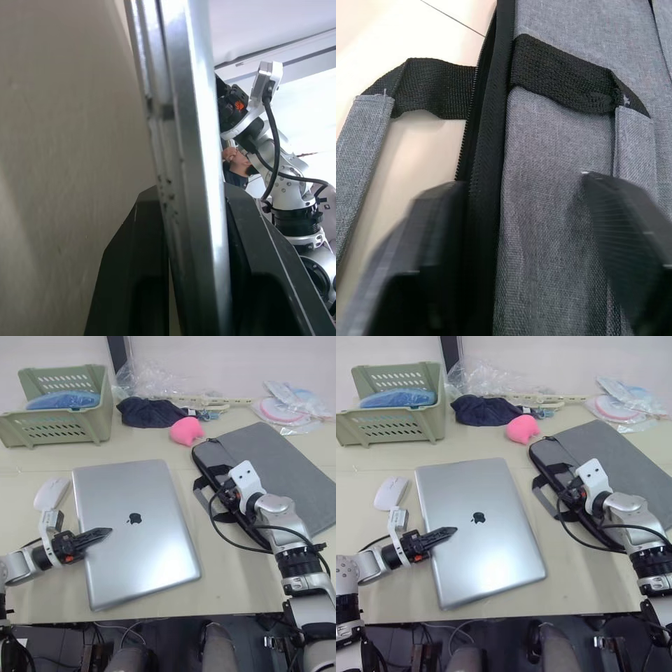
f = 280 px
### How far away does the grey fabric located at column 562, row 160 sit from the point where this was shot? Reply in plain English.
4.1 in or so.

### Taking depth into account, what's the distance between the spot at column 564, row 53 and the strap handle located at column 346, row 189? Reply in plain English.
Around 4.2 in, point to point.

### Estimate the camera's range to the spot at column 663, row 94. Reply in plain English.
Depth: 5.5 in.

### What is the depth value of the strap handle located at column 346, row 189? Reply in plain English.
Maybe 3.6 in.

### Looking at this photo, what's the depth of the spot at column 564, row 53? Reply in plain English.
The depth is 5.0 in.

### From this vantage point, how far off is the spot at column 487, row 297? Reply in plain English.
I'd estimate 2.9 in.

